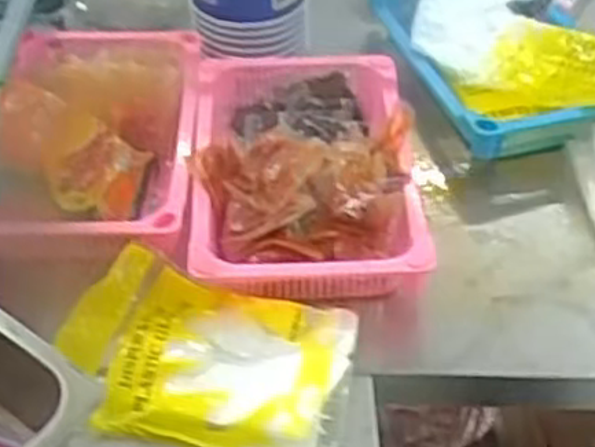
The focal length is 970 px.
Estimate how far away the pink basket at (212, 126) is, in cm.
86.6
